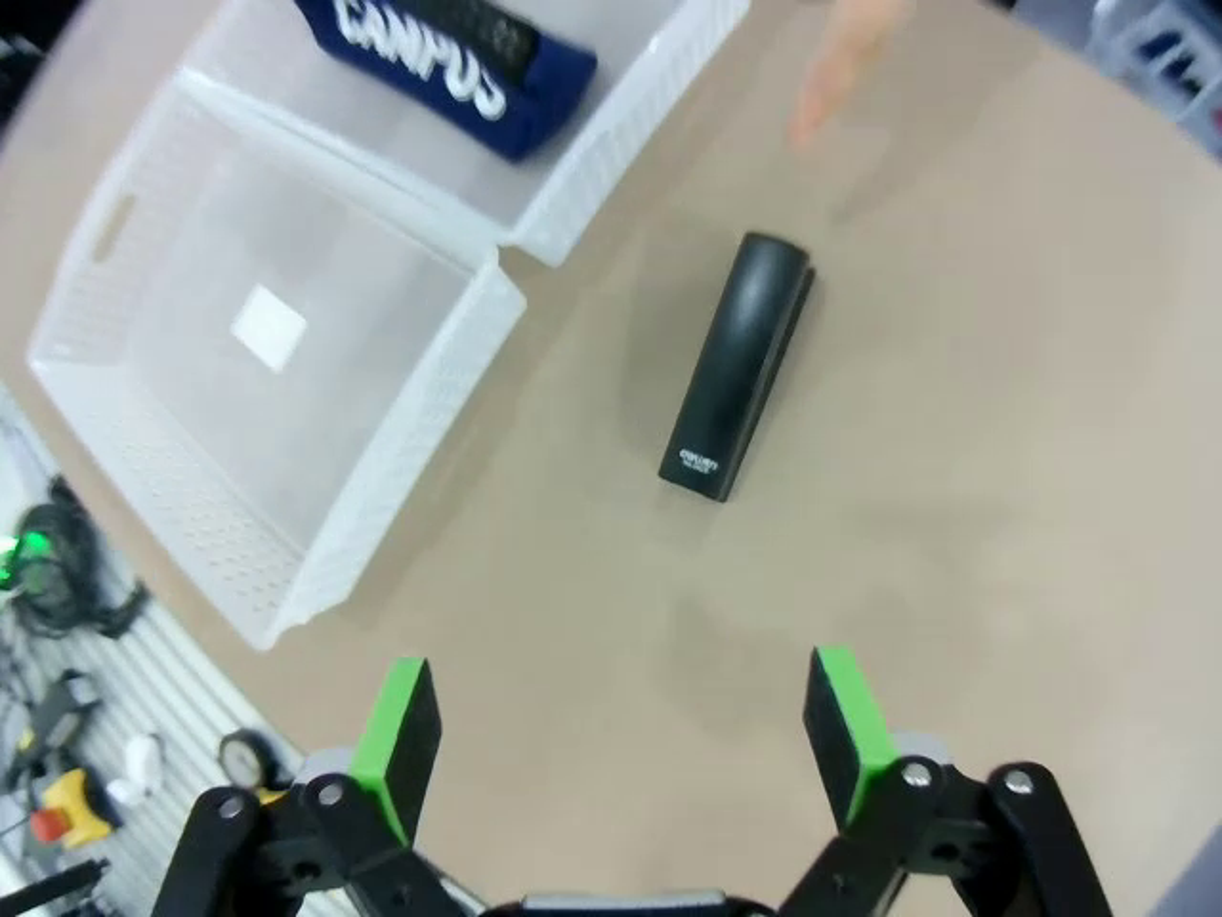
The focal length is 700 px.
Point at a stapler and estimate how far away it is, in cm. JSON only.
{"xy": [737, 367], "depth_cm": 27.2}
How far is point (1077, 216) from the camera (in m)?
0.28
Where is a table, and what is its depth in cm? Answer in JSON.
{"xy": [993, 478], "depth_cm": 29.2}
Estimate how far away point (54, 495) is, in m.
0.57
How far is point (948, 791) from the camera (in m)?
0.09
